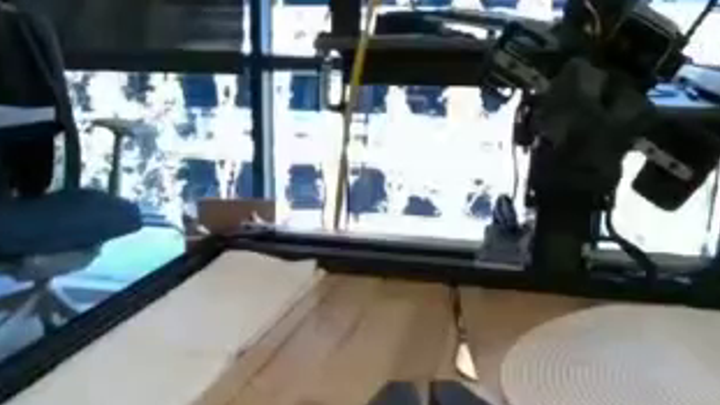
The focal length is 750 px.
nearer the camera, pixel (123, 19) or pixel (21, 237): Pixel (21, 237).
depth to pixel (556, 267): 76 cm.
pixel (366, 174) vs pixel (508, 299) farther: Pixel (366, 174).
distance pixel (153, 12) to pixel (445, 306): 295 cm.
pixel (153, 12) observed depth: 333 cm.
